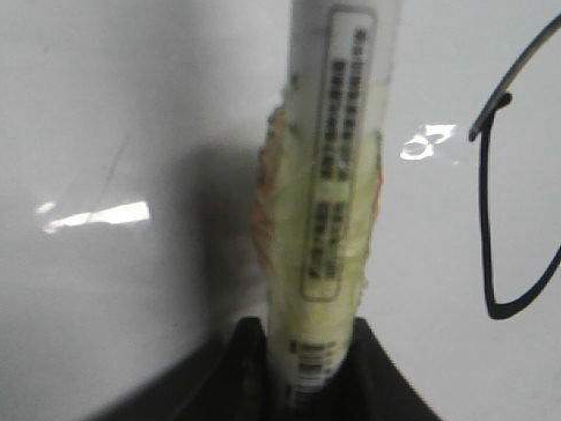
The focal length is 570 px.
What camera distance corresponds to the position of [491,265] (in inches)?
6.48

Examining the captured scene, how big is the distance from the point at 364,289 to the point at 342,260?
0.201 ft

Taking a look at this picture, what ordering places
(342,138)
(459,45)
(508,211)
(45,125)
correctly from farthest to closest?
(508,211), (459,45), (45,125), (342,138)

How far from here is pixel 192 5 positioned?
0.10 metres

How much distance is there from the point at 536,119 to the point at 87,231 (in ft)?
0.42

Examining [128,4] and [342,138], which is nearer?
[342,138]

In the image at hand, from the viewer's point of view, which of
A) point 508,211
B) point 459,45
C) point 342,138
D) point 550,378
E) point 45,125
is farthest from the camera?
point 550,378

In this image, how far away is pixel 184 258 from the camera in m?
0.11

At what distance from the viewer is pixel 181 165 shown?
10.8cm

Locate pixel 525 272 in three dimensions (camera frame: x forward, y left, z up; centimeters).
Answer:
(17.5, -7.6, -1.9)

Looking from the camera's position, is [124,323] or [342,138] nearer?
[342,138]

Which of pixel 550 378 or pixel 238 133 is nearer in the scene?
pixel 238 133

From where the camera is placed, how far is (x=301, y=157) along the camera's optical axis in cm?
7.5

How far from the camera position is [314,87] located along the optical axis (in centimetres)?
7.0

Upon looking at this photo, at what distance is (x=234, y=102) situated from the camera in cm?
11.2

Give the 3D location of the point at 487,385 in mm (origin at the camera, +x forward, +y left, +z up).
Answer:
(173, -63, -53)

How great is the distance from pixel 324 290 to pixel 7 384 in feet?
0.19

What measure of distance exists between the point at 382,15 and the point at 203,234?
0.06m

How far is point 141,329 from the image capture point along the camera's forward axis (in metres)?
0.11

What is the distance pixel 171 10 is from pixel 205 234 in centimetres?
4.2

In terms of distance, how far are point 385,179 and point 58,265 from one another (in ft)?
0.25

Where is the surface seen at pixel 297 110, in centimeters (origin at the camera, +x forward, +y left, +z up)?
(7.3, -0.2, 1.3)

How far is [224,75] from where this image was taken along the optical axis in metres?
0.11
